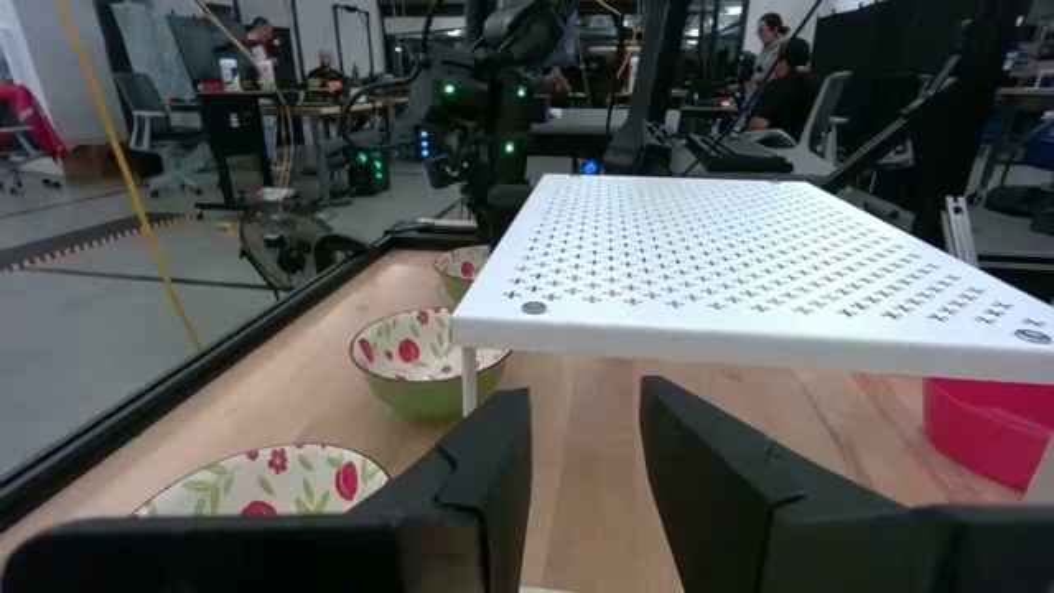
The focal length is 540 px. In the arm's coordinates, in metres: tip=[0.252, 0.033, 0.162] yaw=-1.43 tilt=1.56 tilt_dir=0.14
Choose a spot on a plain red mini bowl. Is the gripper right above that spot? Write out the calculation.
Plain red mini bowl: at (990, 419)
Spot straight below the gripper: below the image
Error right in the image ~ 0.276 m
Error up in the image ~ 0.184 m
Image right, in the arm's axes = (cos(yaw), sin(yaw)) = (cos(-1.43), sin(-1.43)) = (0.140, -0.990)
Image up, in the arm's axes = (-sin(yaw), cos(yaw)) = (0.990, 0.140)
Move = error right * image right + error up * image up = 0.276 * (0.140, -0.990) + 0.184 * (0.990, 0.140) = (0.221, -0.247) m
New position = tip + move = (0.252, 0.033) + (0.221, -0.247) = (0.473, -0.214) m
Distance to move = sqrt(0.221**2 + (-0.247)**2) = 0.331 m
Lined up (within 0.02 m)? 0.331 >= 0.02, so no
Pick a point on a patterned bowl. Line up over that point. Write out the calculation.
Patterned bowl: at (404, 353)
Spot straight below the gripper: below the image
Error right in the image ~ -0.112 m
Error up in the image ~ 0.294 m
Image right, in the arm's axes = (cos(yaw), sin(yaw)) = (cos(-1.43), sin(-1.43)) = (0.140, -0.990)
Image up, in the arm's axes = (-sin(yaw), cos(yaw)) = (0.990, 0.140)
Move = error right * image right + error up * image up = -0.112 * (0.140, -0.990) + 0.294 * (0.990, 0.140) = (0.275, 0.152) m
New position = tip + move = (0.252, 0.033) + (0.275, 0.152) = (0.527, 0.185) m
Distance to move = sqrt(0.275**2 + 0.152**2) = 0.314 m
Lined up to begin with (within 0.02 m)? 0.314 >= 0.02, so no
